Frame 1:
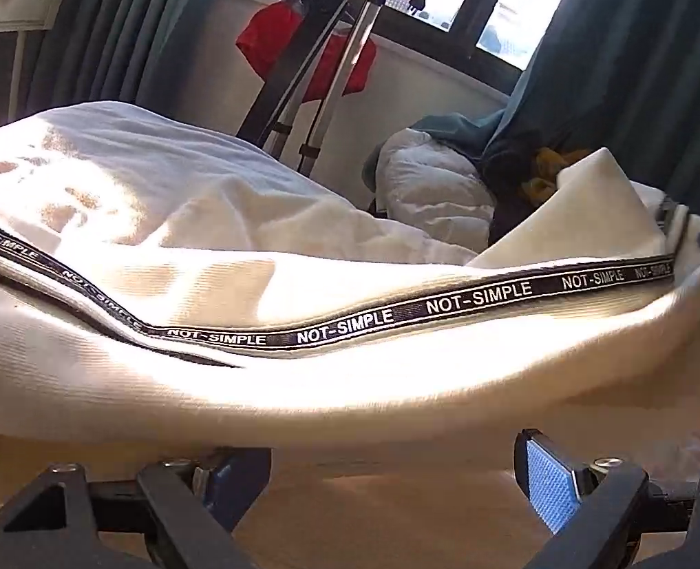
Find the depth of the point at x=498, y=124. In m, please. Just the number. 1.32
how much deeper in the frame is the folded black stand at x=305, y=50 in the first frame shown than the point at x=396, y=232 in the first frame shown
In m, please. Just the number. 0.27
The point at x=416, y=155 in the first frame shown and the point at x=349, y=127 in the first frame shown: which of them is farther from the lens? point at x=349, y=127 in the first frame shown
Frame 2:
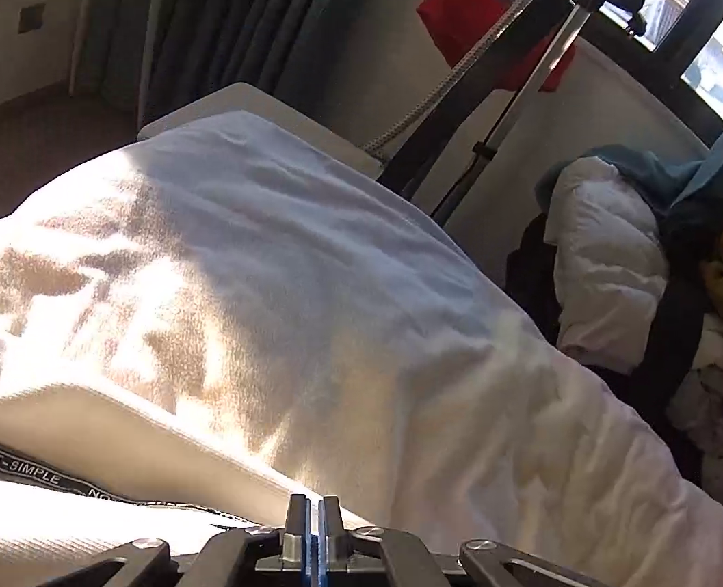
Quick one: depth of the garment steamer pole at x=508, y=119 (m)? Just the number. 1.03
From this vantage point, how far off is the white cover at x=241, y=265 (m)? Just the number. 0.30
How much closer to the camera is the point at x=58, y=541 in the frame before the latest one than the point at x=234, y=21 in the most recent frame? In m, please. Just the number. 1.26
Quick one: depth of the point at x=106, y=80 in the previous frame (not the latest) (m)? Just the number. 1.36
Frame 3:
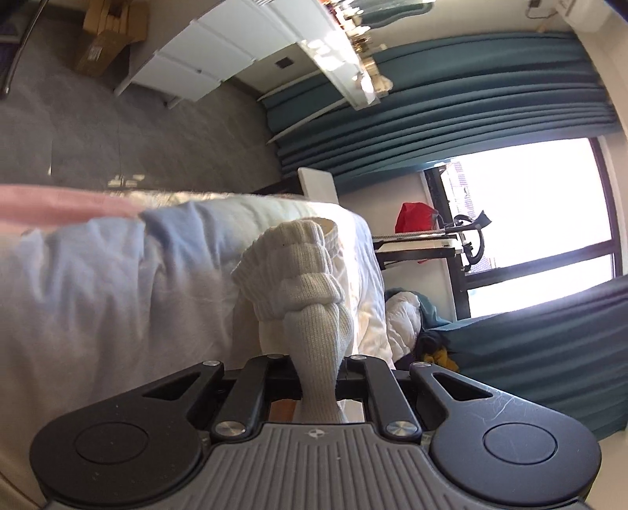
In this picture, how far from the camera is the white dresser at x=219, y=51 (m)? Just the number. 0.74
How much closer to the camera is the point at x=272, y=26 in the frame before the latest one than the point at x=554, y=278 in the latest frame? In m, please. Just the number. 0.23
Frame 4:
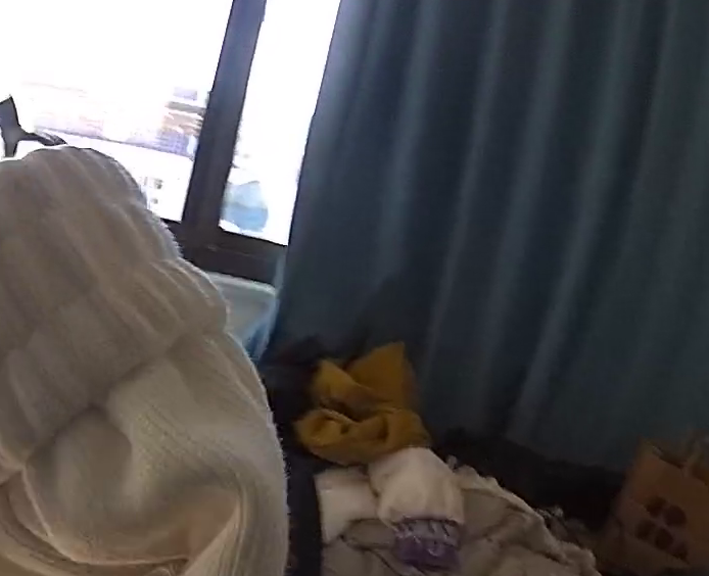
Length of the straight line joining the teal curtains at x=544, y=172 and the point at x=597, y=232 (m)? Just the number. 0.20
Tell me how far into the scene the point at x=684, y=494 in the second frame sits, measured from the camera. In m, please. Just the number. 0.38
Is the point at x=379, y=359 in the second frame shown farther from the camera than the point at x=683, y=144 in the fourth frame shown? nope
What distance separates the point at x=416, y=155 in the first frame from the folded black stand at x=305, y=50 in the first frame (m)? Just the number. 0.49
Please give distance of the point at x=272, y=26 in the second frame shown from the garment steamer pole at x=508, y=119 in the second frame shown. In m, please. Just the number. 0.73
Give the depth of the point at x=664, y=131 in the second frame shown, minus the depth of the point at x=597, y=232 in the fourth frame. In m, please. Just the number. -0.64
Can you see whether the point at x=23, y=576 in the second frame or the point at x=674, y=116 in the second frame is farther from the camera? point at x=674, y=116 in the second frame
